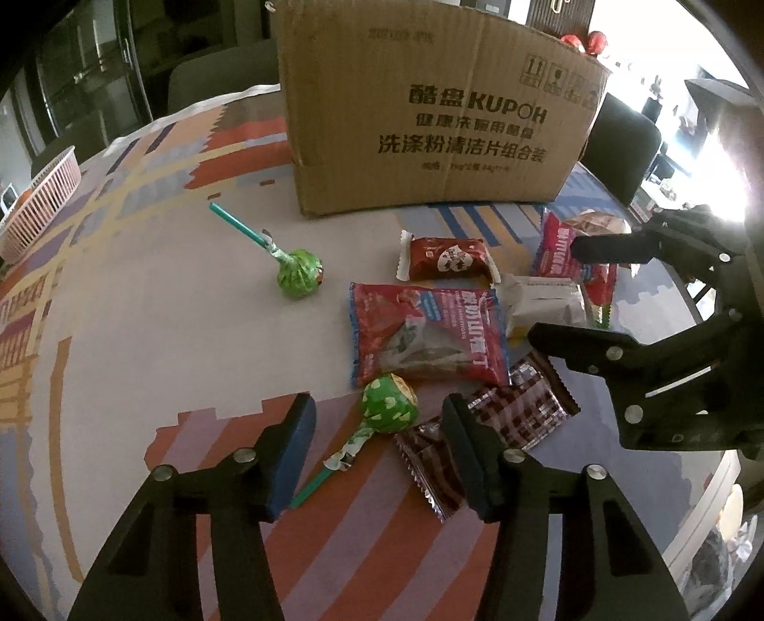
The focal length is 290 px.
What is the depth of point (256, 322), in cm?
15.3
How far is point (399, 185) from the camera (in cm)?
18.2
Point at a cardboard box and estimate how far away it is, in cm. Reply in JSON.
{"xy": [412, 100], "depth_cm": 12.7}
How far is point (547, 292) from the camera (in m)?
0.14
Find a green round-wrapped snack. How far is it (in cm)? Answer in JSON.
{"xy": [388, 401], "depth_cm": 11.3}
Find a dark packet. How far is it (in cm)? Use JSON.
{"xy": [526, 410], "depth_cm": 12.8}
